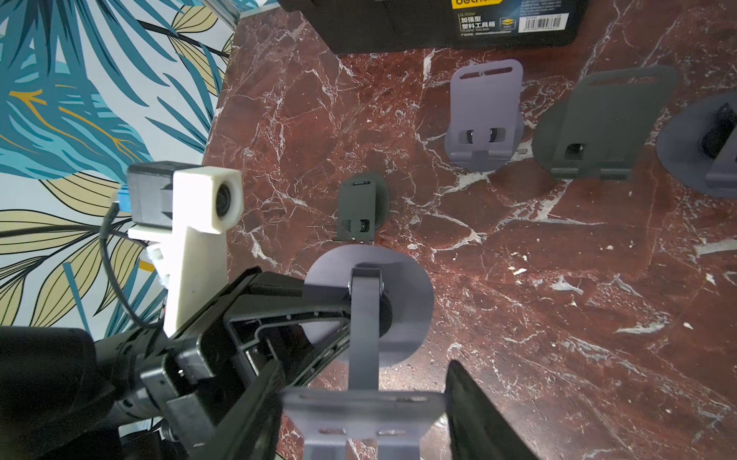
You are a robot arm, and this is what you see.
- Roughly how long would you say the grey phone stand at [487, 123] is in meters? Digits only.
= 0.115
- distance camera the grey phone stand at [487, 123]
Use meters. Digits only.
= 0.251
